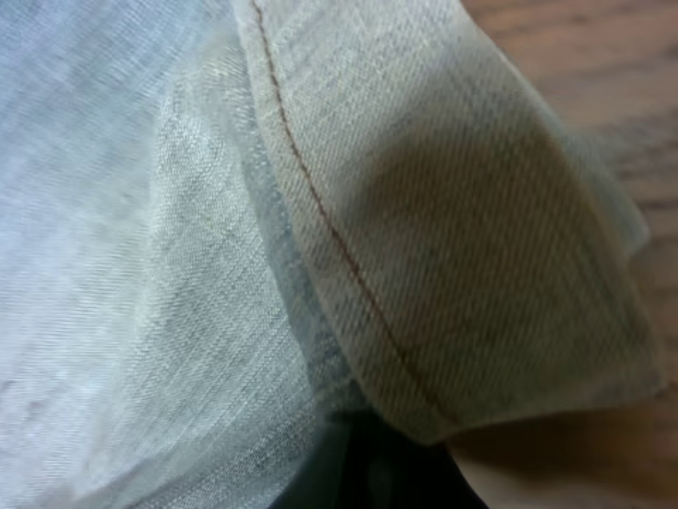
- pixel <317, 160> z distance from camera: 10.0 centimeters
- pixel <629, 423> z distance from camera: 8.7 centimeters
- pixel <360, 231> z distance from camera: 9.7 centimeters
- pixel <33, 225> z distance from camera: 13.5 centimeters
